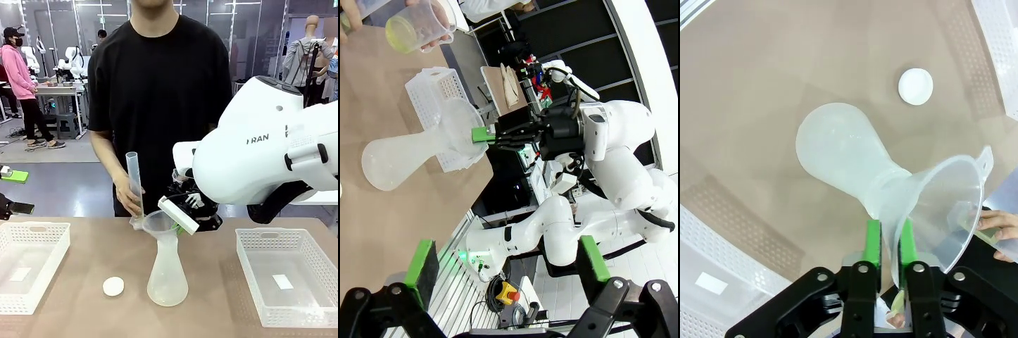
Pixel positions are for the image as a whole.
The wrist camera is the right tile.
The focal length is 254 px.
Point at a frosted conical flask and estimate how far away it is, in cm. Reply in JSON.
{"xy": [838, 147], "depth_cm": 24.8}
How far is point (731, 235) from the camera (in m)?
0.313
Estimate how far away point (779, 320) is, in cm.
7.3
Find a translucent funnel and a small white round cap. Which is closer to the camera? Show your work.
Translucent funnel: at (950, 204), depth ≈ 18.1 cm
Small white round cap: at (914, 86), depth ≈ 35.4 cm
Depths: 18.1 < 35.4
Answer: translucent funnel
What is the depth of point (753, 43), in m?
0.239
